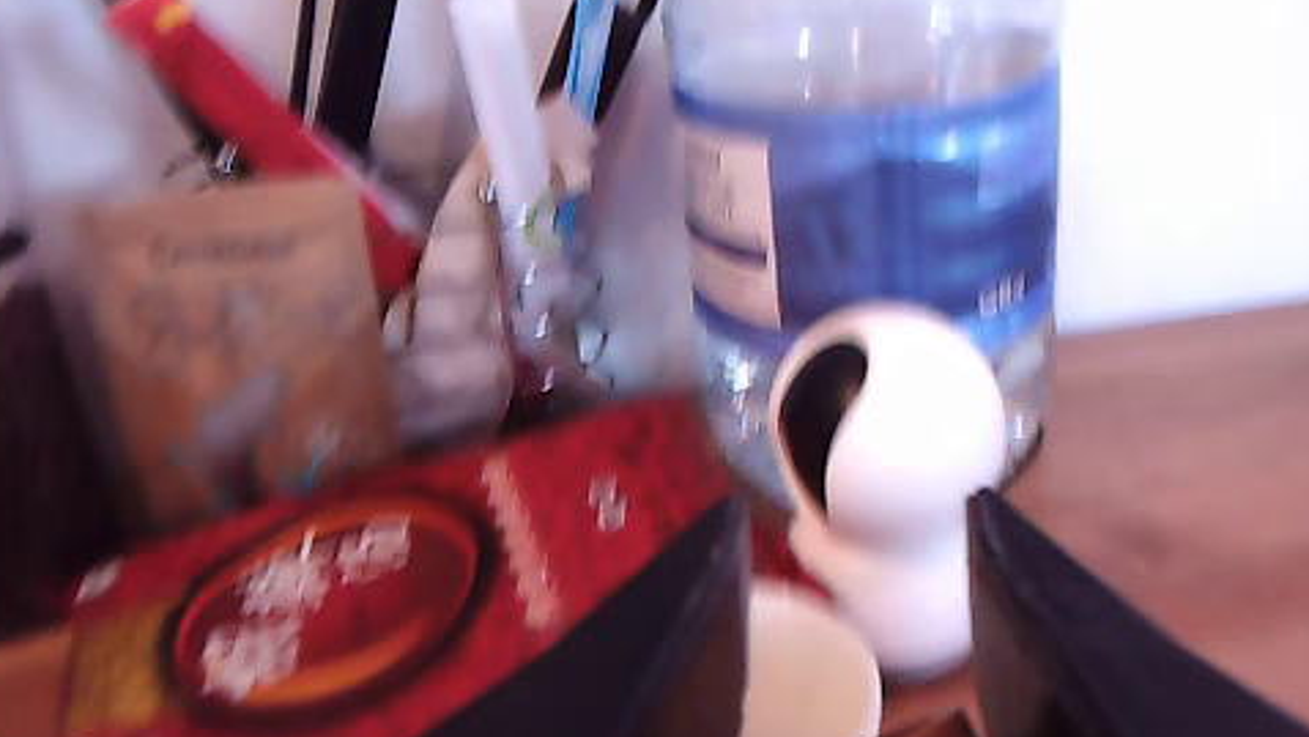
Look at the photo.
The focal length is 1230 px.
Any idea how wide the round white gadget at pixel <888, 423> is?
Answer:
Close to 0.061 metres.
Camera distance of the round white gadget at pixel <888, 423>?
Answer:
0.371 metres from the camera.
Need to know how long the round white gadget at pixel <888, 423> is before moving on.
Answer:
Probably 0.117 metres.
